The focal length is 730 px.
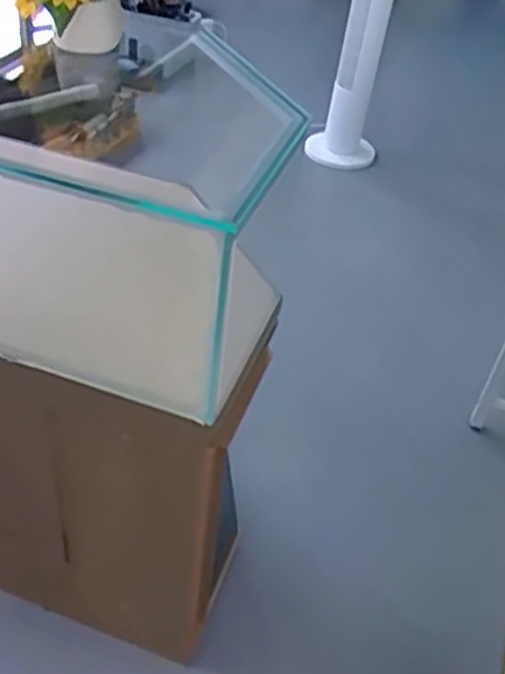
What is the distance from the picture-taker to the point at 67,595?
52.62 inches

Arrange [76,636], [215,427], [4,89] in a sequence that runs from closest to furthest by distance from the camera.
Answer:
1. [215,427]
2. [76,636]
3. [4,89]

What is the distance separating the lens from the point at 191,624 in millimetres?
1307

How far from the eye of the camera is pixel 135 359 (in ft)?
3.033

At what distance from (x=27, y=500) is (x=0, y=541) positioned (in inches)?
6.10

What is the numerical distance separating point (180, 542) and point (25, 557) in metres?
0.411

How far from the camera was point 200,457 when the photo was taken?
0.964 metres

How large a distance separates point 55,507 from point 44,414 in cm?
23.5

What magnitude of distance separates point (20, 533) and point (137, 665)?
32.9 cm

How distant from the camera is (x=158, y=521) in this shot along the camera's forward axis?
1.090m

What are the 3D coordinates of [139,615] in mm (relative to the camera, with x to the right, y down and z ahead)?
(-204, 499, 1286)

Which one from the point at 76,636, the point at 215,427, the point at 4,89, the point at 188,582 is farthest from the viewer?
the point at 4,89

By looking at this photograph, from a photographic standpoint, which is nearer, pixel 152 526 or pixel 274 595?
pixel 152 526

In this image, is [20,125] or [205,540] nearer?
[205,540]

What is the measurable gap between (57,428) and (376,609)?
852 mm

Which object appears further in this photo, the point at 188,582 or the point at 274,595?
the point at 274,595

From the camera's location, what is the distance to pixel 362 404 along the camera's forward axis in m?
2.484

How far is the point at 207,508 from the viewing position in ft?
3.508

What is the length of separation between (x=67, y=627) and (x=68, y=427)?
1.791 ft

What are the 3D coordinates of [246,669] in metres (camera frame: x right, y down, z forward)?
(-0.012, 0.636, 1.381)

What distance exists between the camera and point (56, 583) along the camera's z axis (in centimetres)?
133.6

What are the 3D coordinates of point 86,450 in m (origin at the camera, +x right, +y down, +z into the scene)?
(-0.245, 0.168, 1.056)

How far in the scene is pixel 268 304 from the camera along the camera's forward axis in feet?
3.682
